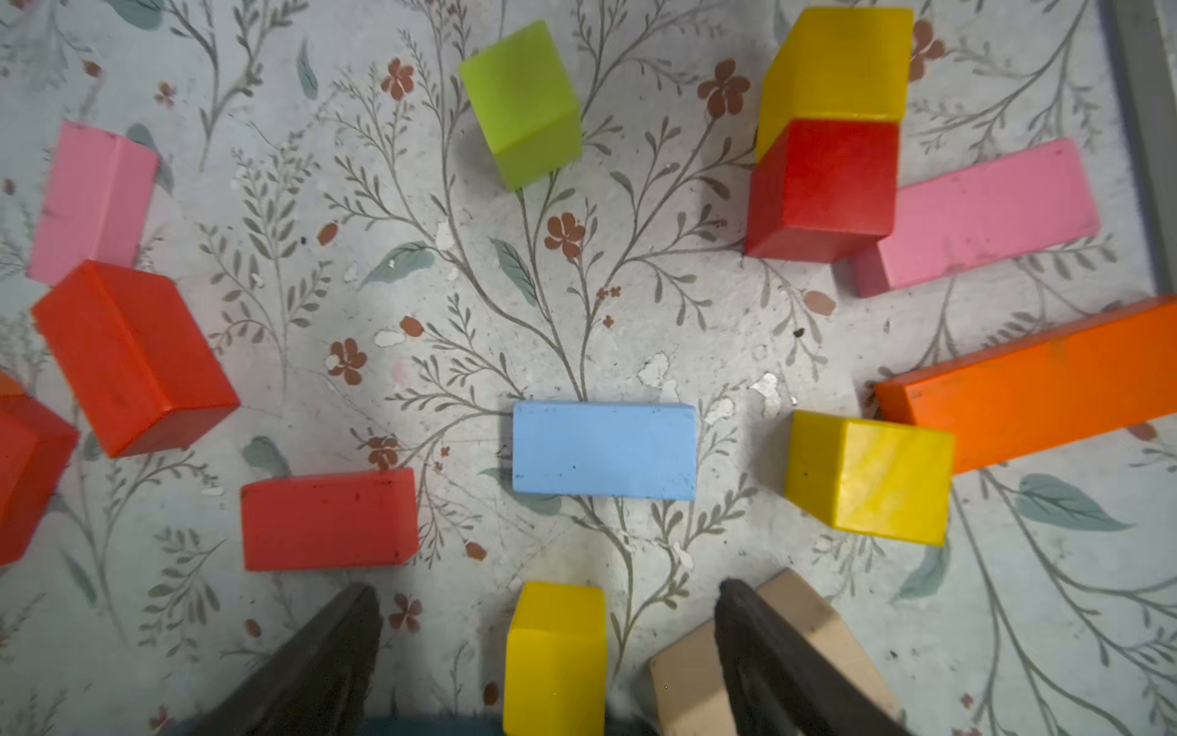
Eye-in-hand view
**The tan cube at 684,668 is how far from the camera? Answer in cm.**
13.2 centimetres

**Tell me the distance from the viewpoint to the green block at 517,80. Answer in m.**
0.127 metres

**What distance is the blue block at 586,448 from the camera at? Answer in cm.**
13.5 centimetres

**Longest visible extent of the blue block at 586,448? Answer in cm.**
5.9 centimetres

